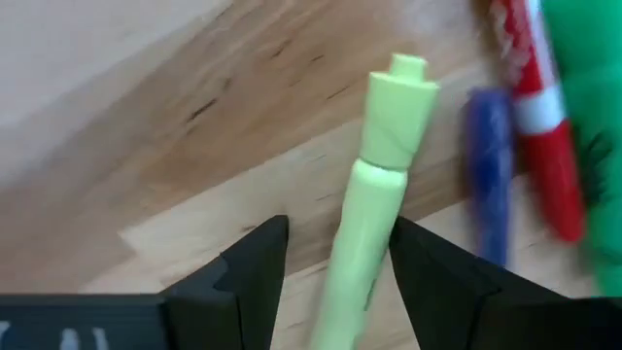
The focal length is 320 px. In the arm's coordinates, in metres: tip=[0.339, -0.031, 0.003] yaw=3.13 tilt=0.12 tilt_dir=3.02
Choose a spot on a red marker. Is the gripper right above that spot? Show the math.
Red marker: at (544, 127)
Where the gripper would land: (342, 233)
Error right in the picture: about 0.053 m
Error up in the picture: about 0.040 m
Picture right, in the arm's axes = (cos(yaw), sin(yaw)) = (cos(3.13), sin(3.13)) = (-1.000, 0.012)
Picture up, in the arm's axes = (-sin(yaw), cos(yaw)) = (-0.012, -1.000)
Move = error right * picture right + error up * picture up = 0.053 * (-1.000, 0.012) + 0.040 * (-0.012, -1.000) = (-0.053, -0.039) m
Goal = tip + move = (0.339, -0.031) + (-0.053, -0.039) = (0.286, -0.070) m
Length of the move = sqrt((-0.053)^2 + (-0.039)^2) = 0.066 m
Lined up (within 0.02 m)? 0.066 >= 0.02, so no
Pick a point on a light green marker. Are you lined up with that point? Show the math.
Light green marker: at (374, 195)
Where the gripper would land: (342, 233)
Error right in the picture: about 0.006 m
Error up in the picture: about 0.020 m
Picture right, in the arm's axes = (cos(yaw), sin(yaw)) = (cos(3.13), sin(3.13)) = (-1.000, 0.012)
Picture up, in the arm's axes = (-sin(yaw), cos(yaw)) = (-0.012, -1.000)
Move = error right * picture right + error up * picture up = 0.006 * (-1.000, 0.012) + 0.020 * (-0.012, -1.000) = (-0.006, -0.020) m
Goal = tip + move = (0.339, -0.031) + (-0.006, -0.020) = (0.333, -0.051) m
Length of the move = sqrt((-0.006)^2 + (-0.020)^2) = 0.021 m
Lined up (within 0.02 m)? 0.021 >= 0.02, so no
